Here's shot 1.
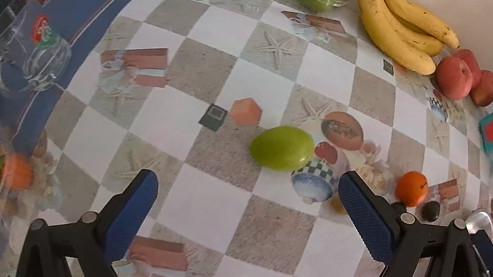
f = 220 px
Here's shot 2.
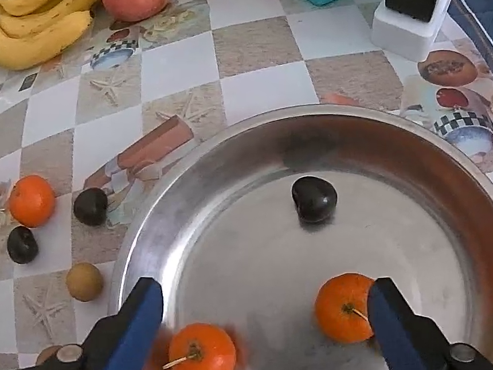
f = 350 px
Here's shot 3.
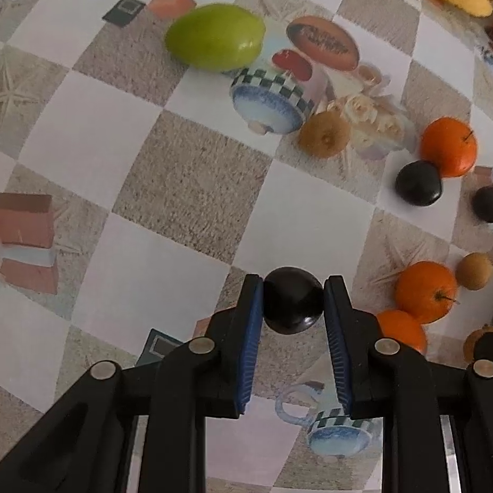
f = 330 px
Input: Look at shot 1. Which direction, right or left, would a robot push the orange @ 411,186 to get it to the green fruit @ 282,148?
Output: left
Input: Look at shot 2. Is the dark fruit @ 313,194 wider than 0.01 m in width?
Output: yes
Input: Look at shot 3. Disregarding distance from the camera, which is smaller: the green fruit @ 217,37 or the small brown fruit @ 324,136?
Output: small brown fruit
